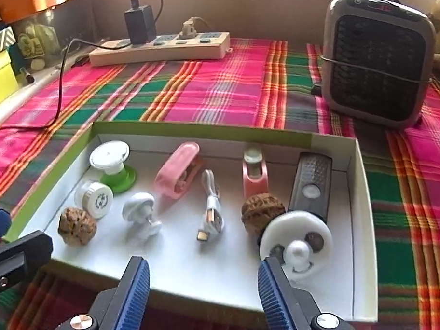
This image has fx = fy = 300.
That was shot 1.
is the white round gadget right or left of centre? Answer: right
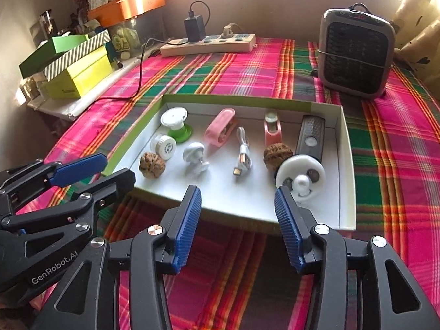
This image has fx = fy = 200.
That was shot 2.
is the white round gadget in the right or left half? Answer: right
